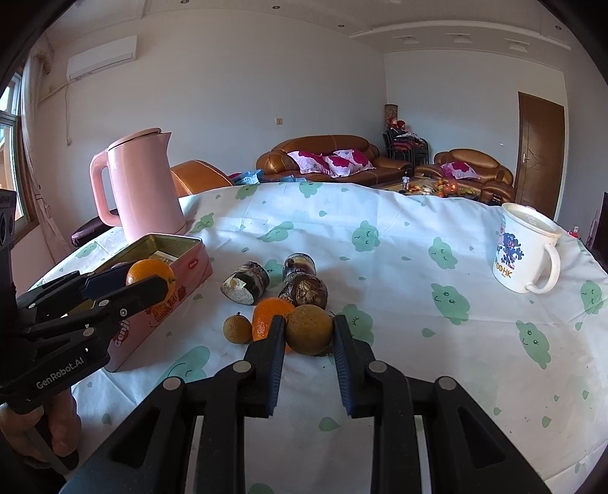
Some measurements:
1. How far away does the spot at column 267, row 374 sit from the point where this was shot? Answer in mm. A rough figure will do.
74 millimetres
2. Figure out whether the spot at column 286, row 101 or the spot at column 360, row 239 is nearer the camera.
the spot at column 360, row 239
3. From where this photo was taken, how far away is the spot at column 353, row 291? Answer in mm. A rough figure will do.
250 millimetres
